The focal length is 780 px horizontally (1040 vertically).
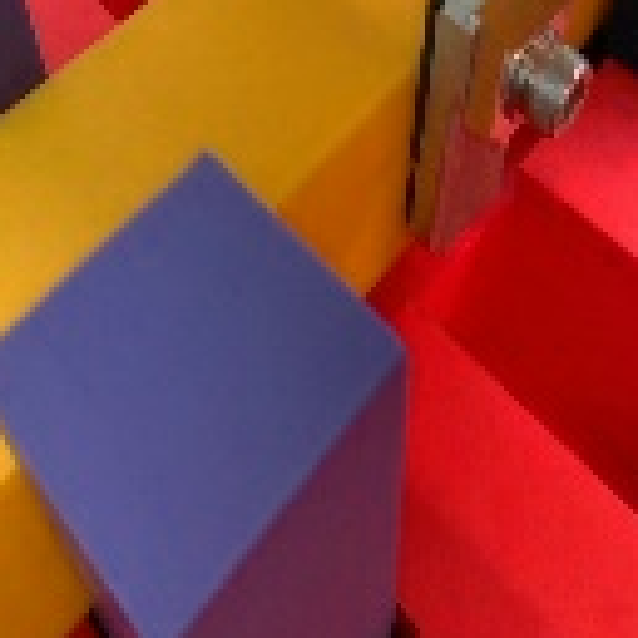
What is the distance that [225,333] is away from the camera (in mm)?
74

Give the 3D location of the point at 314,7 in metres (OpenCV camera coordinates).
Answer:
(-0.001, -0.036, 0.117)

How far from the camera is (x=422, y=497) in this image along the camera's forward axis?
12.5 centimetres

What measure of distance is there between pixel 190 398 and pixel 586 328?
113mm

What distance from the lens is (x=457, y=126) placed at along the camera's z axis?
0.377 ft

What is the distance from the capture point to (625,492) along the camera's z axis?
0.175m

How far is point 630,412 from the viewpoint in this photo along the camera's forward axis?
0.539ft

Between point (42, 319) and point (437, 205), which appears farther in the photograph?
point (437, 205)

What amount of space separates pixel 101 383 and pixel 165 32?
0.184 feet

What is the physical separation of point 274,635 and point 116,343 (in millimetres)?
28

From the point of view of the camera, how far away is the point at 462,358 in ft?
0.447

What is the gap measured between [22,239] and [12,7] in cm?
2.7

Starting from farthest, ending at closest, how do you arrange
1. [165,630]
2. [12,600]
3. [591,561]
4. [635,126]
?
[635,126], [591,561], [12,600], [165,630]

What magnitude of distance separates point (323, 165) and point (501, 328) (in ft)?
0.295

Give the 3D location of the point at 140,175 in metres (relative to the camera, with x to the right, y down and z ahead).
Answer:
(-0.024, -0.014, 0.102)

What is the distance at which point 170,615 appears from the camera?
6.3cm

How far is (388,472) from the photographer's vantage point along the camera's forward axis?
8.4 cm

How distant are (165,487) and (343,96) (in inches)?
2.20

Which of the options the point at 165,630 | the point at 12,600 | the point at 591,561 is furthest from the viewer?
the point at 591,561

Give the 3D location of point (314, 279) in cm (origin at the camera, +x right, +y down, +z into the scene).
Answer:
(0.0, -0.3, 7.6)

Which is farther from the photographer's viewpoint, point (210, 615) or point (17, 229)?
point (17, 229)

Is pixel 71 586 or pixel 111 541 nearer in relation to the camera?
pixel 111 541

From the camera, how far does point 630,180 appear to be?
0.153 meters
